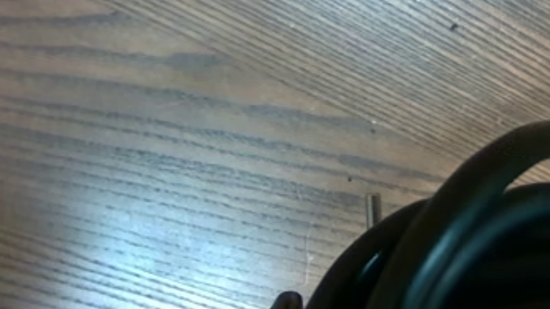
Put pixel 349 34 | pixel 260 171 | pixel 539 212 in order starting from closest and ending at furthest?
pixel 539 212
pixel 349 34
pixel 260 171

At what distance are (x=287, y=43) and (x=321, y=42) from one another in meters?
0.02

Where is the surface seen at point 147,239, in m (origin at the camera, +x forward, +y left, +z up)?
(0.283, 0.064, -0.044)

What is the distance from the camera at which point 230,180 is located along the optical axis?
0.27 m

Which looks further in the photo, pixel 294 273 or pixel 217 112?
pixel 294 273

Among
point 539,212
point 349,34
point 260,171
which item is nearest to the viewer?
point 539,212

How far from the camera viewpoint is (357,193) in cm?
27.6

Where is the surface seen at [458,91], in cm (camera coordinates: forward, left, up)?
(25.8, -9.5, 3.3)

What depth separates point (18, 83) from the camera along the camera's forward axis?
25.7 cm

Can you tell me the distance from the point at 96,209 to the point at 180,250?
0.05m

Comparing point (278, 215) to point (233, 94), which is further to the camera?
point (278, 215)

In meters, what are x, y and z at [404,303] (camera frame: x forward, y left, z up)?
(0.063, -0.016, -0.019)

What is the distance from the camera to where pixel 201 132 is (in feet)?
0.87

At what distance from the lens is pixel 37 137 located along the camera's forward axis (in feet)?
0.87

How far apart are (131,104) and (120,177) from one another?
3.8 cm

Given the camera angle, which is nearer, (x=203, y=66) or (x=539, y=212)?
(x=539, y=212)

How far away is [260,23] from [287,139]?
0.06 m

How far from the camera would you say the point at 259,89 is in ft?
0.85

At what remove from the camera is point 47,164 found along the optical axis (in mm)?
269

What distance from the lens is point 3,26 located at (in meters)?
0.25

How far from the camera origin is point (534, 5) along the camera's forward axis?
244 mm

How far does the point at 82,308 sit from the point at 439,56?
0.23 meters
